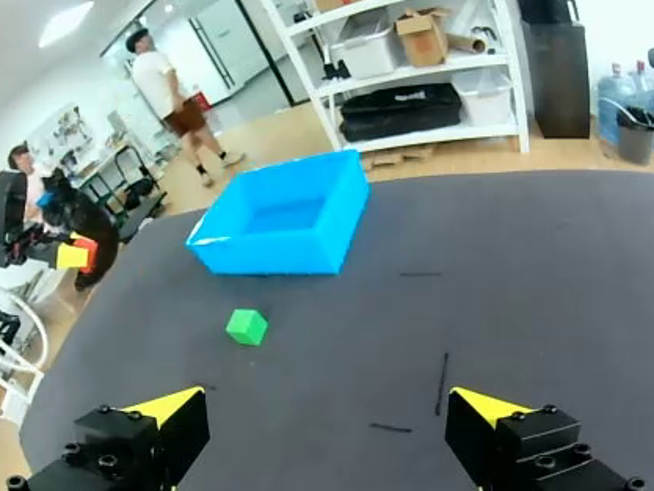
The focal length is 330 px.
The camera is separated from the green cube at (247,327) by 35.2 cm.
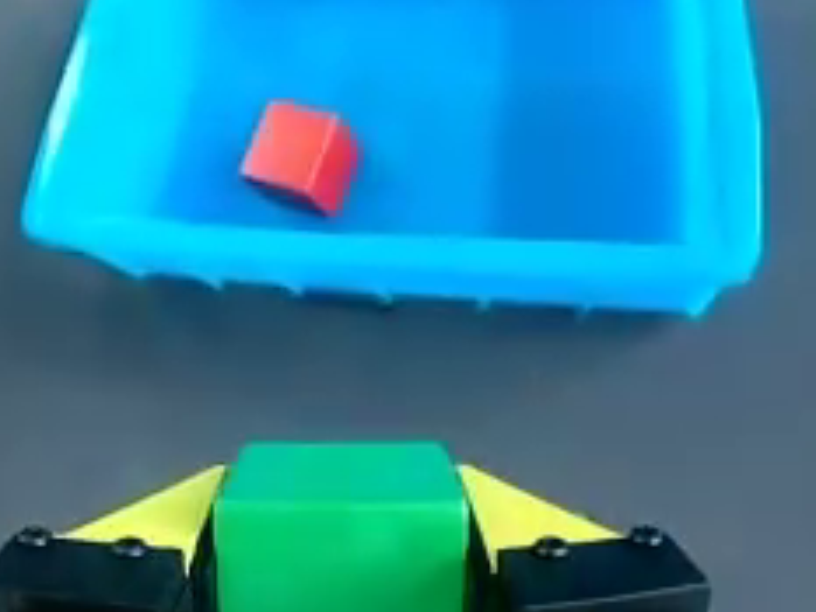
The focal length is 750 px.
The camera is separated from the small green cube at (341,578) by 8.9 cm.
